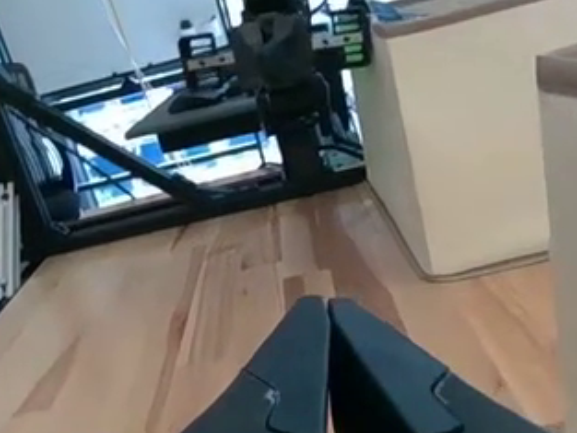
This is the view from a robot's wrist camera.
Q1. How much distance separates the camera from pixel (345, 210)? In centimeters, please. Answer in a sentence.
A1. I'd estimate 68.6 centimeters.

Q2. What depth does the camera see pixel (506, 365) at? In centimeters, please. Tell me briefly.
A2. 37.0 centimeters, roughly.

Q3. Of pixel (69, 50) and pixel (235, 245), which sits deeper in the scene? Answer in a sentence.
A3. The farther one is pixel (69, 50).

Q4. Estimate how far from the lens pixel (561, 128) is. In centimeters, please. Tell me briefly.
A4. Approximately 18.5 centimeters.

Q5. Depth estimate for pixel (43, 39), please. In centimeters, please. Tell me briefly.
A5. Roughly 355.6 centimeters.

Q6. i need the depth for pixel (262, 323)
In centimeters, please. Tell me briefly.
A6. 49.2 centimeters from the camera.

Q7. If I drew a straight line from pixel (43, 39) to pixel (262, 323), how long would it be? In centimeters, please. Tell me briefly.
A7. About 358.0 centimeters, straight-line.

Q8. Can you estimate how far pixel (69, 50) is from pixel (561, 128)? In centimeters, please. Tell me briefly.
A8. About 379.3 centimeters, straight-line.

